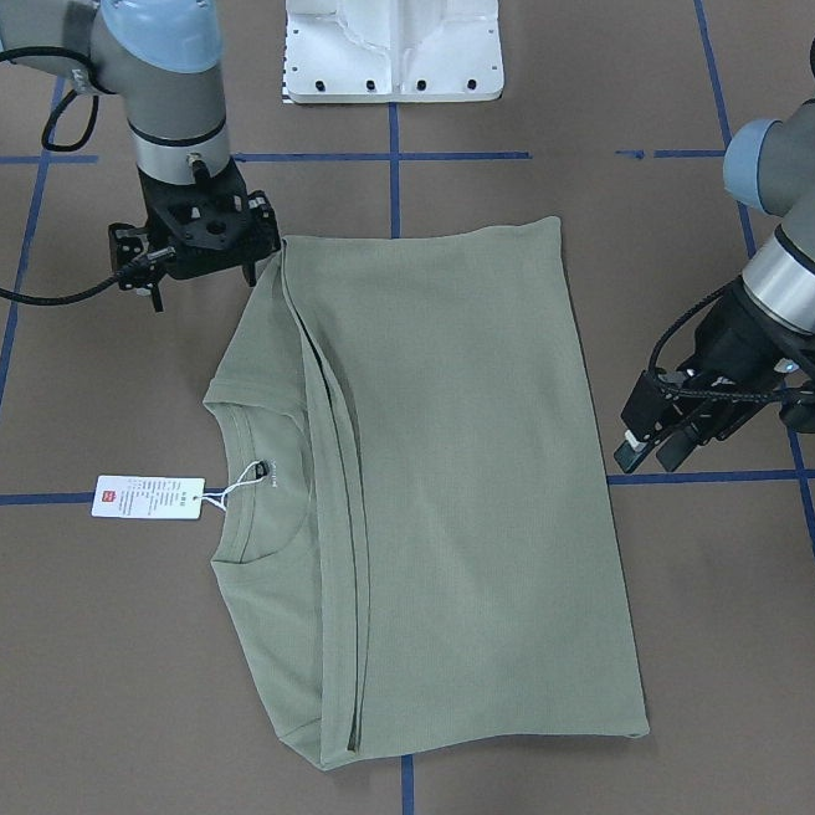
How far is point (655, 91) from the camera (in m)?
1.062
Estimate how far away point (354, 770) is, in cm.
72.6
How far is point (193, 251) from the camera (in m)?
0.663
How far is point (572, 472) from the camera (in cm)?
83.2
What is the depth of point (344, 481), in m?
0.818
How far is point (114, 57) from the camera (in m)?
0.598
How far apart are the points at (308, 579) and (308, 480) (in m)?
0.095
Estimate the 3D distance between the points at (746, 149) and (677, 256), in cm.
23.8
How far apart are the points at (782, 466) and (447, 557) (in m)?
0.349
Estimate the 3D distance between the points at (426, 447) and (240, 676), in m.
0.266
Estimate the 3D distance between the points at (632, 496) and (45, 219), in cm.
69.5
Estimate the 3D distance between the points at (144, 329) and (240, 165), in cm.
22.6
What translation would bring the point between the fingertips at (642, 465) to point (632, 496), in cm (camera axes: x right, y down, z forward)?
1.4, 4.2, 11.0
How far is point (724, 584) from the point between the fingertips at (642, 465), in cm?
17.2
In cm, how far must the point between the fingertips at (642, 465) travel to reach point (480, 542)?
17.3
